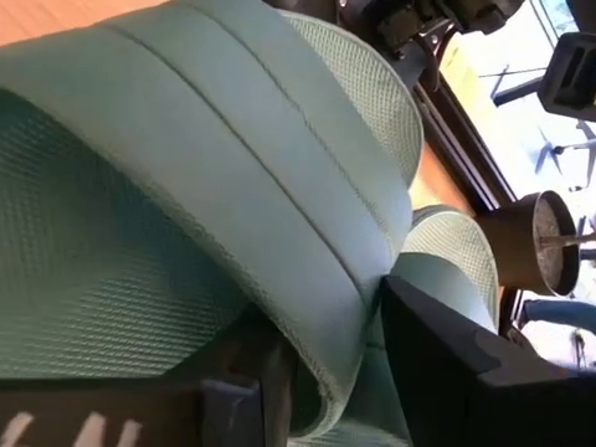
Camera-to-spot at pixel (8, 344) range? about 4.0 in
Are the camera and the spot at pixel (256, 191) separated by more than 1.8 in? yes
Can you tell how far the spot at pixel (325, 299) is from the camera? about 3.5 in
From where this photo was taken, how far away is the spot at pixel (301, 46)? about 3.9 in
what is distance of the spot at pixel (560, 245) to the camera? about 17.5 in
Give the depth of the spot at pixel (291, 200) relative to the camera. about 3.5 in
